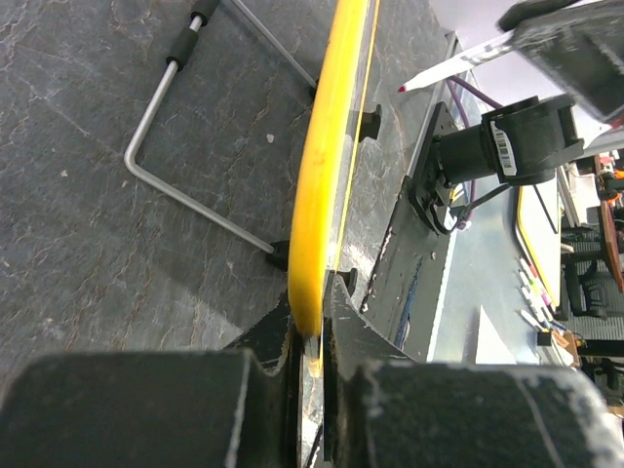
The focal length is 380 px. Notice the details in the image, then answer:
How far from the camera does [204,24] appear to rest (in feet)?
0.790

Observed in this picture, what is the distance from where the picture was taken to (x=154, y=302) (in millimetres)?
191

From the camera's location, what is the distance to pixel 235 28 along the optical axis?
263mm

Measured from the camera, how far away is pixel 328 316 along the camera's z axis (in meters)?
0.103

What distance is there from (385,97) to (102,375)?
1.416ft

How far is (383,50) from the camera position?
0.435 metres

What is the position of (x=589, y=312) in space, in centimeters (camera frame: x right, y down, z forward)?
(244.9, 70.0, 341.4)

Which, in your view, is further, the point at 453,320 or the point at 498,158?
the point at 453,320

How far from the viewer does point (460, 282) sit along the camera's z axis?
490 millimetres

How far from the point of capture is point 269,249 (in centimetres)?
25.3

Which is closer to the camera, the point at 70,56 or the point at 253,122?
the point at 70,56

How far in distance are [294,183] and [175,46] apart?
4.58 inches

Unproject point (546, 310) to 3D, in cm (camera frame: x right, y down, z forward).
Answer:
(47.0, 15.6, 78.0)

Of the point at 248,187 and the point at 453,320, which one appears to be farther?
the point at 453,320

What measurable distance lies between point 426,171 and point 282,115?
0.219 metres

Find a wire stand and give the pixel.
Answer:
(194,203)

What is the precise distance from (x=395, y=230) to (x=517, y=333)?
0.401 meters

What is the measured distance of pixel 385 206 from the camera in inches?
15.01
